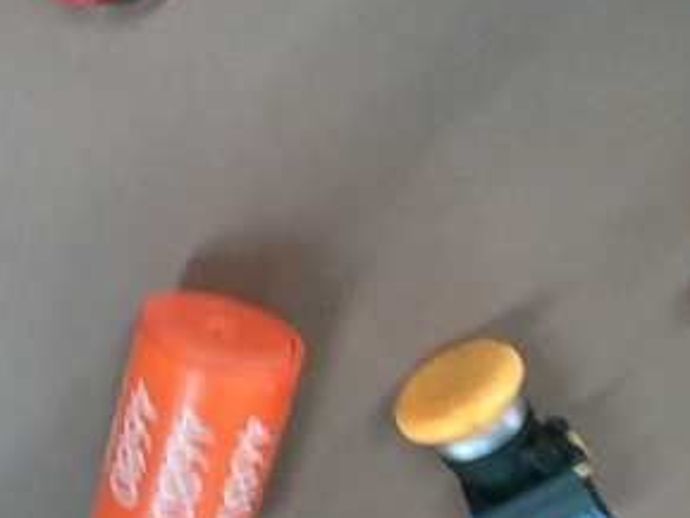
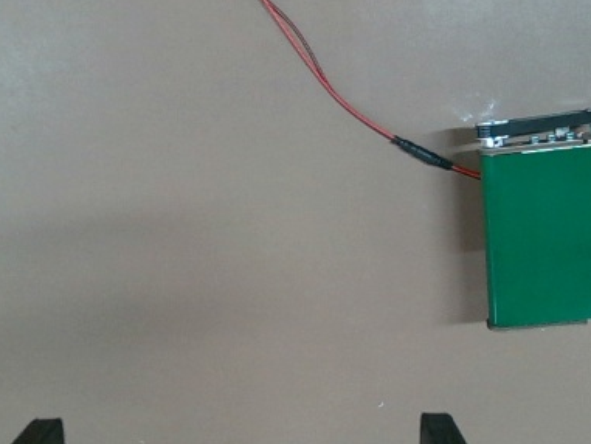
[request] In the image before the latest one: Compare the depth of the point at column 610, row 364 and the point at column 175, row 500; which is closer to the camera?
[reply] point at column 175, row 500
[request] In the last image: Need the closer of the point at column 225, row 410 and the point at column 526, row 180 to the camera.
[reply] point at column 526, row 180
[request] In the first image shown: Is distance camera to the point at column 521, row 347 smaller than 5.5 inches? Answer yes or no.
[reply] no
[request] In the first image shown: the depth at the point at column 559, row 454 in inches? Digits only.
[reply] 10.6
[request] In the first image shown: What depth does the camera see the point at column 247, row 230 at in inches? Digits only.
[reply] 10.5
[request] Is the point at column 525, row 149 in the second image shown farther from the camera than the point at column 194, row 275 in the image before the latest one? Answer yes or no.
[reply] yes
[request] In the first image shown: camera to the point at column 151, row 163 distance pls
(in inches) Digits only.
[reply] 10.2
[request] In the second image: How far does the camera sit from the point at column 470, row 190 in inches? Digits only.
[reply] 22.3
